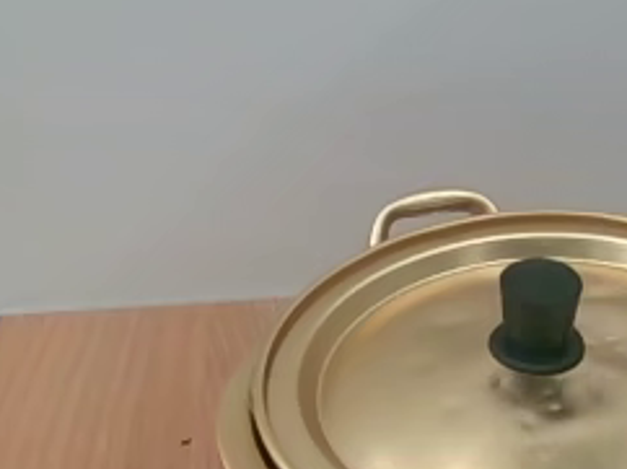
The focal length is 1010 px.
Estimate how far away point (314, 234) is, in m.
0.478
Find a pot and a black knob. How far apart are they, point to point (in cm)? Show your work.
Pot: at (542, 426), depth ≈ 26.4 cm
Black knob: at (537, 343), depth ≈ 27.9 cm
Gap in the image plane ≈ 2.2 cm
Depth gap = 27.9 - 26.4 = 1.5 cm
Total distance = √(gap in the image plane² + depth gap²) = √(2.2² + 1.5²) = 2.7 cm
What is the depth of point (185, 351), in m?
0.452
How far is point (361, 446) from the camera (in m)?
0.263
